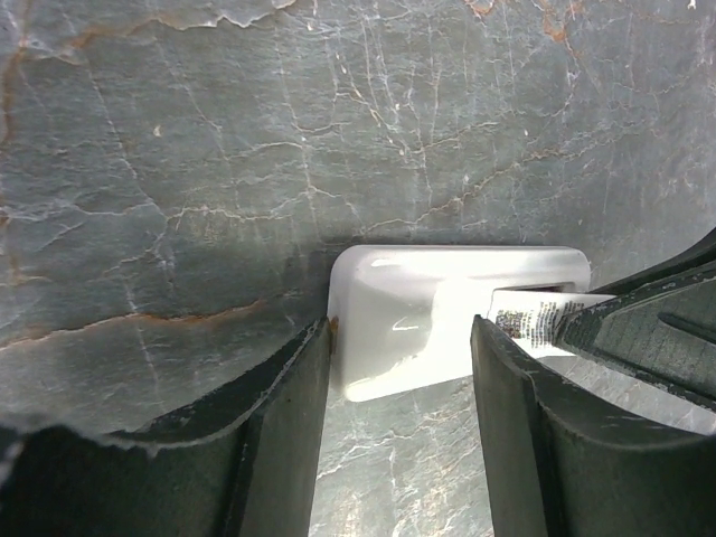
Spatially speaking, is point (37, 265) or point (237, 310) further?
point (237, 310)

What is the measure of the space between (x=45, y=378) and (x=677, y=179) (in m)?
0.33

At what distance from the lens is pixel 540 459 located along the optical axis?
70 millimetres

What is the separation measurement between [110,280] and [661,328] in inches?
6.76

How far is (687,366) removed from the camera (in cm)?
15.8

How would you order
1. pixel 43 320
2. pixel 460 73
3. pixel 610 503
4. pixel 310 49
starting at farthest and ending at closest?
pixel 460 73 > pixel 310 49 > pixel 43 320 > pixel 610 503

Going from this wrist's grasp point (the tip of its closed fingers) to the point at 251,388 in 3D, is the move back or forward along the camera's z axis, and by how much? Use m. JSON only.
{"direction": "back", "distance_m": 0.055}

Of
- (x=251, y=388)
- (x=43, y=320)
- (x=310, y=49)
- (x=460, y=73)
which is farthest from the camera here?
(x=460, y=73)

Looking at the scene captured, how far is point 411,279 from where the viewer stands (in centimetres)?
15.1

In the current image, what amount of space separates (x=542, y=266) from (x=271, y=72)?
0.12 m

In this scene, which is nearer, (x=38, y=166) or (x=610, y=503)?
(x=610, y=503)

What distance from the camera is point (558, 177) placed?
214 mm

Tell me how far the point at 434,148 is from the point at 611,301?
8.5 cm

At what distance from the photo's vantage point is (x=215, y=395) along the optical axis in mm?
92

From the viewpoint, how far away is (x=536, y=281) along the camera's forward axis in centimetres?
18.3

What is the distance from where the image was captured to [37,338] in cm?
11.5

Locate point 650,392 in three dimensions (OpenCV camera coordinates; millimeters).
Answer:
(207, 88, 319)

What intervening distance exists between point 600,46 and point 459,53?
0.09 meters

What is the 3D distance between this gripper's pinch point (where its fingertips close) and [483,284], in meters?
0.04

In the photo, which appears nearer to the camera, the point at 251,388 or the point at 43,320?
the point at 251,388

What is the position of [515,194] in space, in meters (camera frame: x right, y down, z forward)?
(0.067, -0.031, 0.198)

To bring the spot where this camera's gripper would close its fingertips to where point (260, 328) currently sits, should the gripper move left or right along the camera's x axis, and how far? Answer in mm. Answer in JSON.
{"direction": "left", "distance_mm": 42}

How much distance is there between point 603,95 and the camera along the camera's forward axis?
222mm

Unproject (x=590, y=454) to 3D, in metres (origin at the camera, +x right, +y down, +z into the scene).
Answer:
(0.026, 0.021, 0.052)

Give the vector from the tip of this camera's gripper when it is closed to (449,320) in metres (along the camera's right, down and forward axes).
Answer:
(0.017, -0.002, 0.010)

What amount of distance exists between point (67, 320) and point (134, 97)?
54 mm

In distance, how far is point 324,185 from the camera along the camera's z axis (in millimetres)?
148
